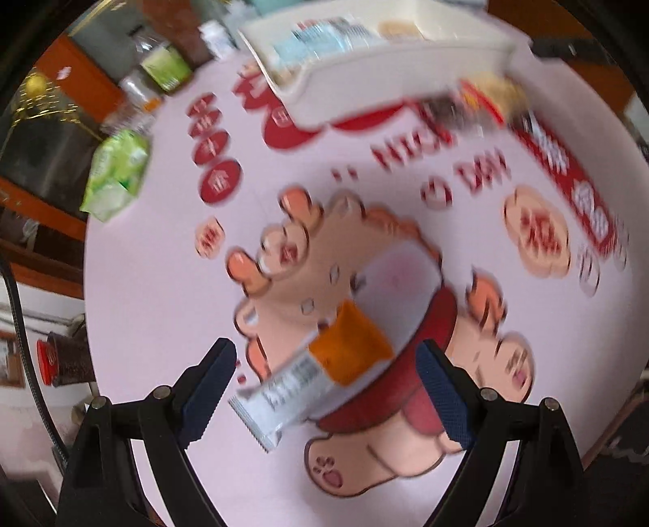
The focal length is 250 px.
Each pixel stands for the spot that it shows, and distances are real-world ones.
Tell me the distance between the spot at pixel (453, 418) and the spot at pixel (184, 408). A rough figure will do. 89 millimetres.
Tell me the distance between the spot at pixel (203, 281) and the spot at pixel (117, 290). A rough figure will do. 161 millimetres.
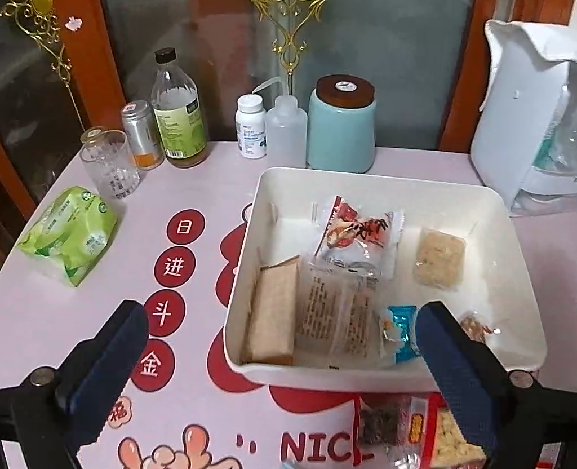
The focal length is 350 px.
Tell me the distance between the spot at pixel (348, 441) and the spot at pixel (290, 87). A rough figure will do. 516 millimetres.
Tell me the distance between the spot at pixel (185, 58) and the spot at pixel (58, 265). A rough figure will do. 380 millimetres.
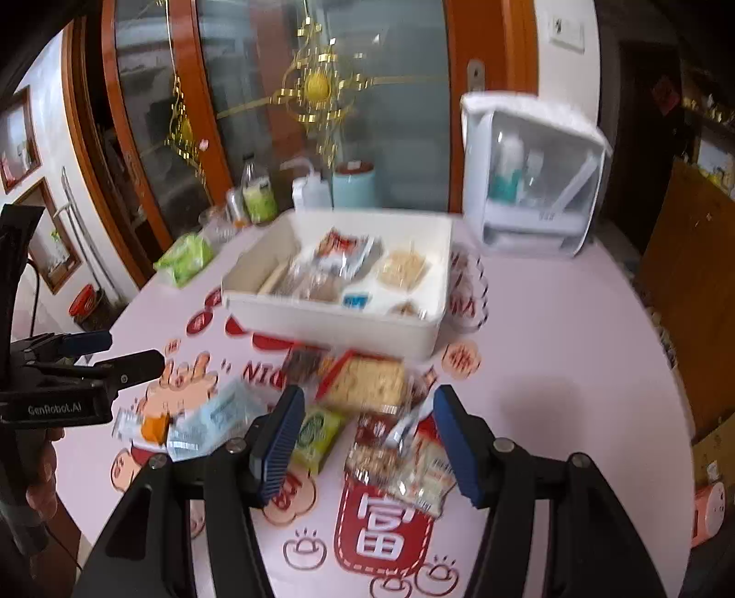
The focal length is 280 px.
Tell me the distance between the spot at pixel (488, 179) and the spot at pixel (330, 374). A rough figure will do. 380 millimetres.
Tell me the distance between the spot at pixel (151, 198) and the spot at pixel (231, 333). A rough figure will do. 858 millimetres.
